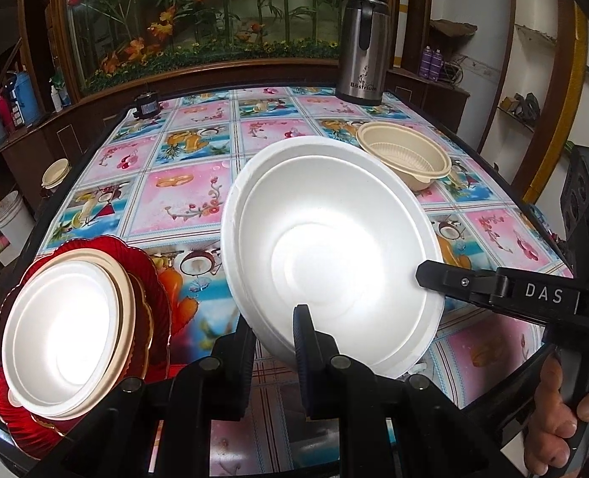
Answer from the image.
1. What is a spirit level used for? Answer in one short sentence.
It is used to check whether a surface is perfectly horizontal or vertical.
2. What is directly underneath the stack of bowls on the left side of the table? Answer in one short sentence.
A red dish with a wavy edge is underneath the stack.
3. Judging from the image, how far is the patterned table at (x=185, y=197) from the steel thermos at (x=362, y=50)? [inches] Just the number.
20.1
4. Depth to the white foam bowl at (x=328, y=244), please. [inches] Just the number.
6.9
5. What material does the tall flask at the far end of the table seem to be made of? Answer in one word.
Metal
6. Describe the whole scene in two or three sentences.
A black gripper is holding a large white bowl above a table with a colourful patterned covering. Other bowls, a shiny flask and a small black jar are on the table. Behind it are a long wooden ledge, a display of plants and some shelves.
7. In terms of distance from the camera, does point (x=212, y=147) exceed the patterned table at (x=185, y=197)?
yes
